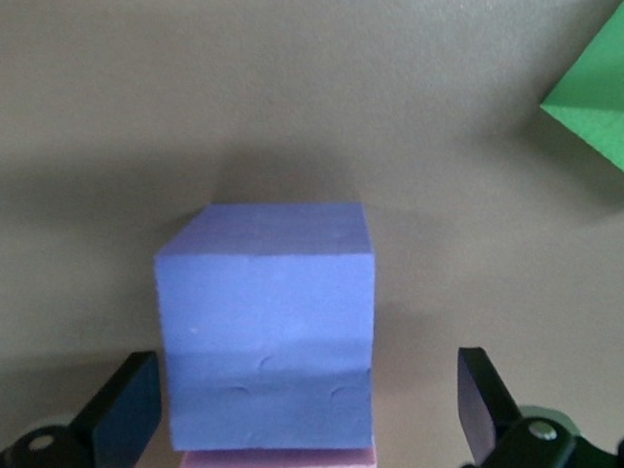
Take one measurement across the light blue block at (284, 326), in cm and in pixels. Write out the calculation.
True span ≈ 5.5 cm
Edge pixels: (163, 328), (373, 325)
Span in pixels = √((373 - 163)² + (328 - 325)²) = 210 px
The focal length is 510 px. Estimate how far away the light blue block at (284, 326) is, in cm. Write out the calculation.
Depth = focal length · true span / span in pixels = 510 · 5.5 / 210 = 13.4 cm
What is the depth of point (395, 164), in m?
0.19
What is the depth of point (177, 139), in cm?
19.2
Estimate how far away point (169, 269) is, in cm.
13.1
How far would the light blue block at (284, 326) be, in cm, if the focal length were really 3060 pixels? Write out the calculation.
Depth = focal length · true span / span in pixels = 3060 · 5.5 / 210 = 80.1 cm
